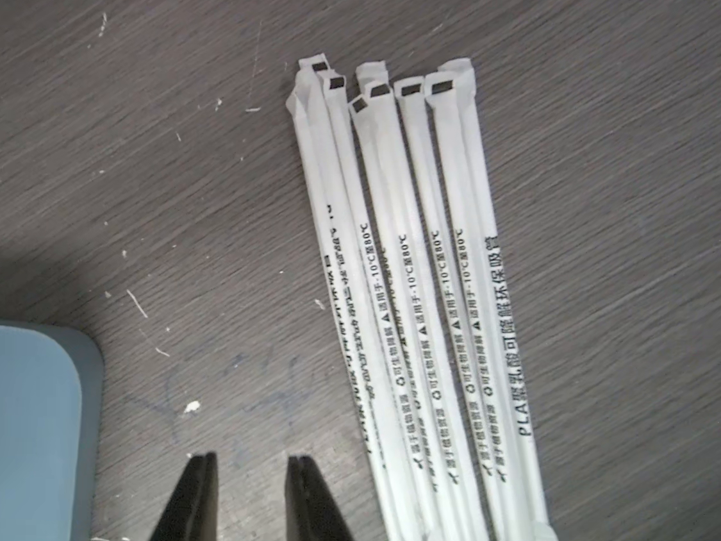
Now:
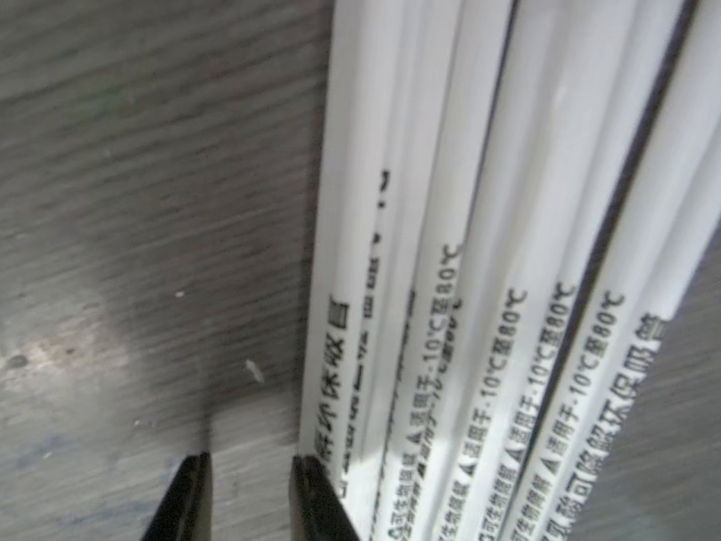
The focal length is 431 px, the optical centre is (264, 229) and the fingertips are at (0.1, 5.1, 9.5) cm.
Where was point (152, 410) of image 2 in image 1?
[278, 333]
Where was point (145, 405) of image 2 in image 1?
[275, 331]
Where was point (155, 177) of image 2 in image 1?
[265, 226]
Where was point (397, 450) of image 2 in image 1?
[380, 326]
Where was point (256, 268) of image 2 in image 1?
[308, 255]
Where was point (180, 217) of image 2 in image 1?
[276, 240]
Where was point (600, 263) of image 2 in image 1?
[450, 218]
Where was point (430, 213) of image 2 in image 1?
[352, 214]
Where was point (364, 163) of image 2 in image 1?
[319, 204]
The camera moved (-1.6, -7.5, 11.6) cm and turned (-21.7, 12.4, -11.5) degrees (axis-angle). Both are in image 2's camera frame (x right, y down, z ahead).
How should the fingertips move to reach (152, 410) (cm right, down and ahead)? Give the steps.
Match in image 1: (278, 333)
Lens distortion: small
Corrected for the turn = (278, 333) rotated by (21.7, -12.4, 11.5) degrees = (179, 159)
Parallax in y = 159 − 410 = -251 px
Pixels from centre = 159 − 229 = -70 px
Depth = (focal length × move down − pixels from centre × move ahead) / parallax = (431 × (-7.5) − (-70) × 11.6) / (-251) = (-3232.5 − (-812)) / (-251) = -2420.5 / (-251) = 9.6 cm
Right of the camera ≈ -2.5 cm
Down from the camera ≈ 3.8 cm
From the fingertips = (right, down, depth) − fingertips = (-2.5, 3.8, 9.6) − (0.1, 5.1, 9.5) = (-2.6, -1.3, 0.1) cm
Would closing now pinch that exact spot? maybe
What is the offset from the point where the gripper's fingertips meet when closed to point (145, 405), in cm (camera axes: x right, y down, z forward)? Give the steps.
Match in image 1: (275, 331)
Lens distortion: small
Corrected for the turn = (275, 331) rotated by (21.7, -12.4, 11.5) degrees = (177, 157)
Parallax in y = 157 − 405 = -248 px
Pixels from centre = 157 − 229 = -72 px
Depth = (focal length × move down − pixels from centre × move ahead) / parallax = (431 × (-7.5) − (-72) × 11.6) / (-248) = (-3232.5 − (-835.2)) / (-248) = -2397.3 / (-248) = 9.7 cm
Right of the camera ≈ -2.7 cm
Down from the camera ≈ 3.7 cm
From the fingertips = (right, down, depth) − fingertips = (-2.7, 3.7, 9.7) − (0.1, 5.1, 9.5) = (-2.8, -1.4, 0.2) cm
Would closing now pinch that exact spot? maybe
